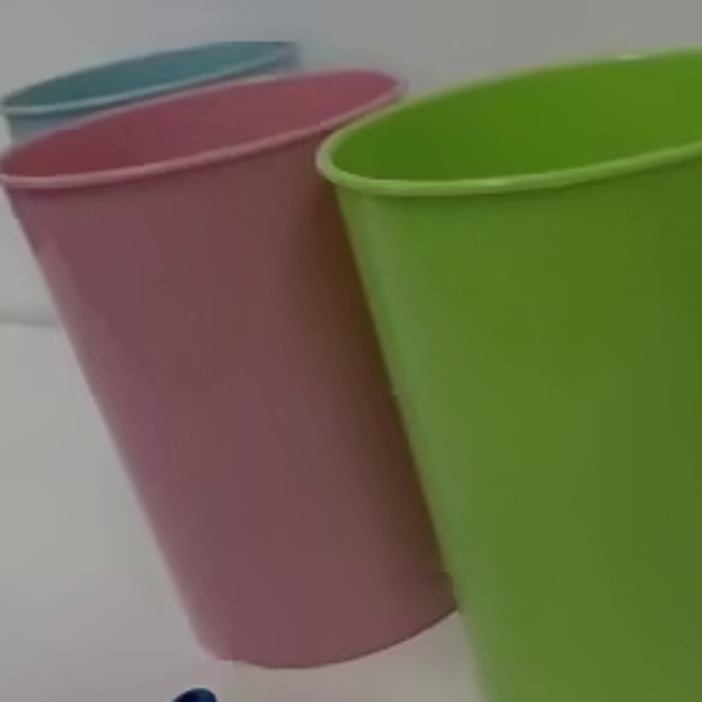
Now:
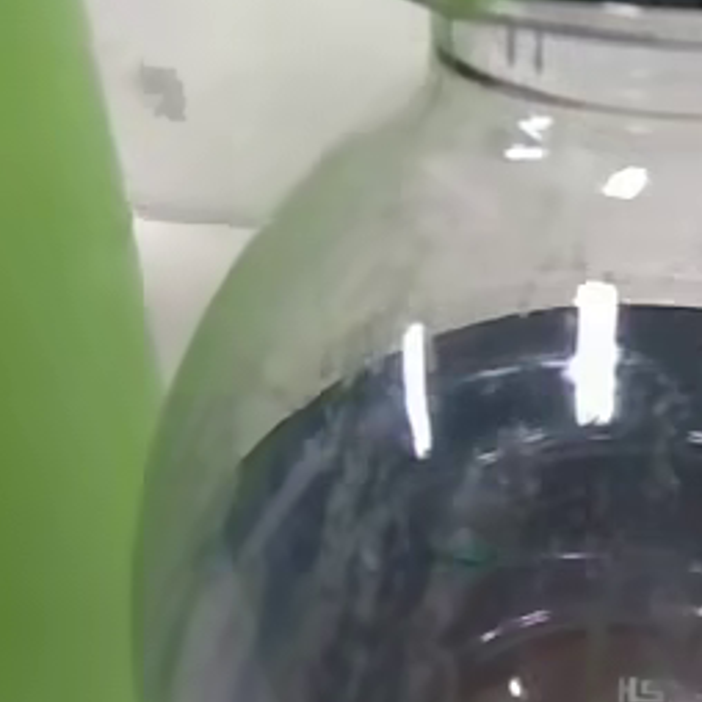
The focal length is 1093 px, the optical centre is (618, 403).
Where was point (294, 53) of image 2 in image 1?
out of view
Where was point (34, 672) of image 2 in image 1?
out of view
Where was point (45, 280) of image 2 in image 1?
out of view
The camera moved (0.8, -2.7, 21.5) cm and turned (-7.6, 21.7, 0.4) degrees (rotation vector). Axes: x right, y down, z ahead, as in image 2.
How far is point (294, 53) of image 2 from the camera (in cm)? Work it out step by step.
Match in image 1: out of view, so can't triangulate
Estimated depth ≈ 35.8 cm
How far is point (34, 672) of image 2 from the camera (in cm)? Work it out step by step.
Match in image 1: out of view, so can't triangulate
Estimated depth ≈ 16.0 cm
